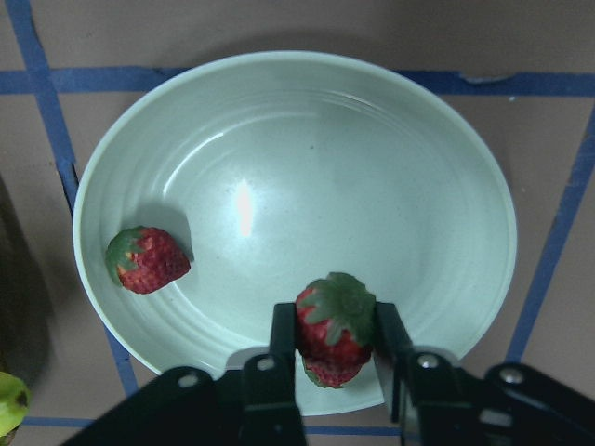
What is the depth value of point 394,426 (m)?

0.300 m.

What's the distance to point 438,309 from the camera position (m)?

0.224 m.

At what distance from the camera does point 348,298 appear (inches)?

5.7 in.

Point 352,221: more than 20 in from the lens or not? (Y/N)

N.

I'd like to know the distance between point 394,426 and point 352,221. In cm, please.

17.3 cm.

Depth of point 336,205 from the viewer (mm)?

203 mm.

